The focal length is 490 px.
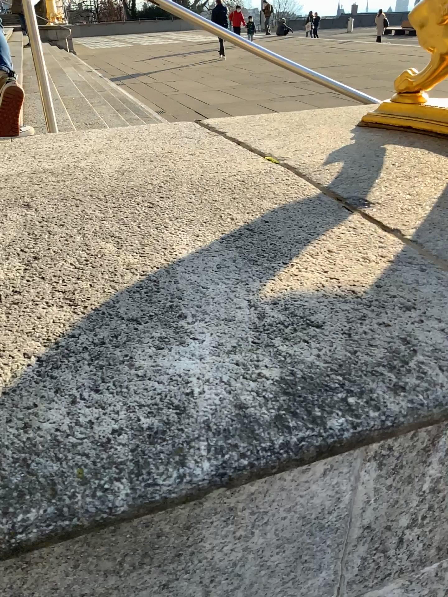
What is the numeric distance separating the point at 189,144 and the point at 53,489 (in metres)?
1.08

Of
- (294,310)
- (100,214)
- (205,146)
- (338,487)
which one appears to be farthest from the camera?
(205,146)

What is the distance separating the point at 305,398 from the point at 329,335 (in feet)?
0.35

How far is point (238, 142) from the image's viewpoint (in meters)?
1.35

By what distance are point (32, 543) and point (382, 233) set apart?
64 cm

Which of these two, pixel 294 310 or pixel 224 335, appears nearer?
pixel 224 335

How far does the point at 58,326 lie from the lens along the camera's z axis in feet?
1.90

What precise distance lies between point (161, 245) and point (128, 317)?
0.19 m

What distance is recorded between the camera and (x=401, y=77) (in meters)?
1.42

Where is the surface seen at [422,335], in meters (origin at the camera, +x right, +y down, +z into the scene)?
(0.23, 0.05, 0.56)

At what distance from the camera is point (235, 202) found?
0.90 m

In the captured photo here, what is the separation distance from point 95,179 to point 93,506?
79 cm

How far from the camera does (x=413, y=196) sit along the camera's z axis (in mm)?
927

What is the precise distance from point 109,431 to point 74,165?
2.83 ft

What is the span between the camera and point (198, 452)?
0.43 metres

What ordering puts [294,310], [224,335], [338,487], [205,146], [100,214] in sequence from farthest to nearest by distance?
[205,146] > [100,214] > [338,487] > [294,310] > [224,335]

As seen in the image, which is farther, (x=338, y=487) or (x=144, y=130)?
(x=144, y=130)

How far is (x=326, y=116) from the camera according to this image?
5.45 ft

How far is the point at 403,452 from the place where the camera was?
27.7 inches

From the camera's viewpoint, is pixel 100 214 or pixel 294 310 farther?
pixel 100 214

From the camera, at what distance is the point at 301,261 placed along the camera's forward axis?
70cm

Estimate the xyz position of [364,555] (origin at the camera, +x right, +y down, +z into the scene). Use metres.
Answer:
(0.23, 0.43, 0.81)

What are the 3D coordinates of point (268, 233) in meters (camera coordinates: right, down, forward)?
(0.07, -0.09, 0.78)
